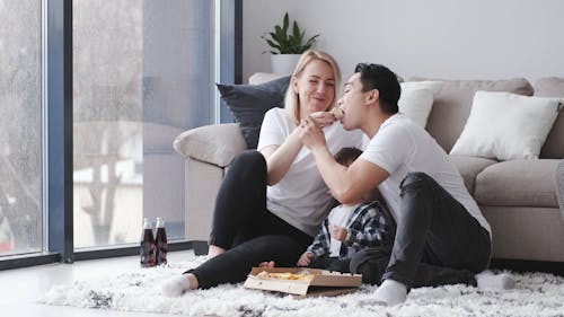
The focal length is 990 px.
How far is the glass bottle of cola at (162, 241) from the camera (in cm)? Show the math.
Endpoints: (160, 217), (161, 264)
Actual size: about 19.9 cm
Apparent size = sqrt((161 - 160)^2 + (264 - 217)^2) = 47 px
Depth = focal length * actual size / apparent size = 990 * 19.9 / 47 = 419.2 cm
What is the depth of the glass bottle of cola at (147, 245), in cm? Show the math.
Endpoints: (147, 218), (148, 267)
Actual size: about 20.4 cm
Apparent size = sqrt((148 - 147)^2 + (267 - 218)^2) = 49 px
Depth = focal length * actual size / apparent size = 990 * 20.4 / 49 = 412.2 cm
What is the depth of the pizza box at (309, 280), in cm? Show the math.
Endpoints: (246, 279), (361, 286)
Actual size: about 36.5 cm
Apparent size = sqrt((361 - 246)^2 + (286 - 279)^2) = 115 px
Depth = focal length * actual size / apparent size = 990 * 36.5 / 115 = 314.2 cm
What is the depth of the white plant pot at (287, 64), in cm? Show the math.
Endpoints: (270, 56), (300, 56)
Actual size: about 17.0 cm
Apparent size = 300 - 270 = 30 px
Depth = focal length * actual size / apparent size = 990 * 17.0 / 30 = 561.0 cm
